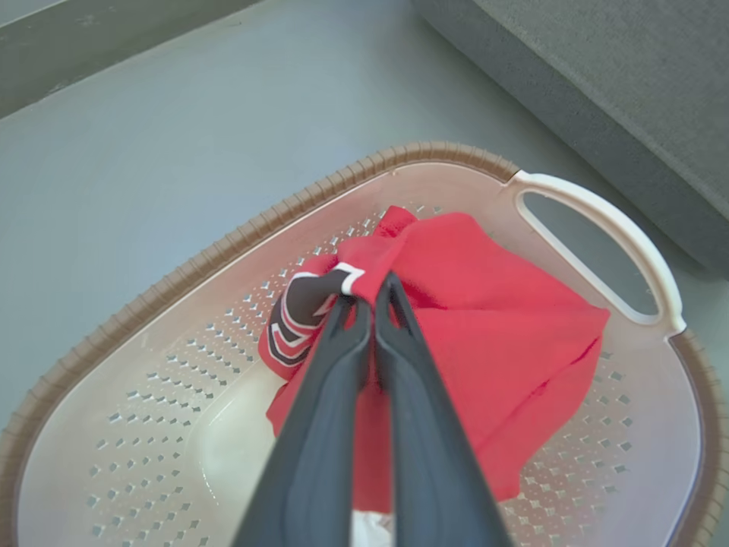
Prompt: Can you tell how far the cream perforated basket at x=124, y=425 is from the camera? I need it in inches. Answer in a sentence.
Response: The cream perforated basket at x=124, y=425 lies at roughly 7.4 in from the camera.

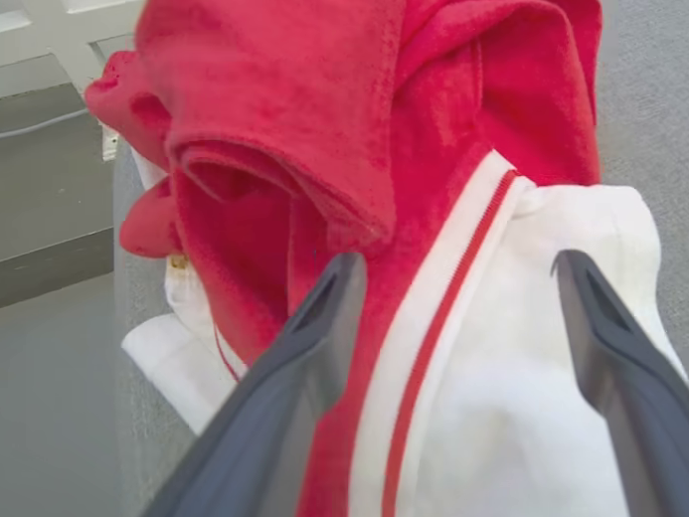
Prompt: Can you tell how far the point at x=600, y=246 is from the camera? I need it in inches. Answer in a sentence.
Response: The point at x=600, y=246 lies at roughly 4.9 in from the camera.

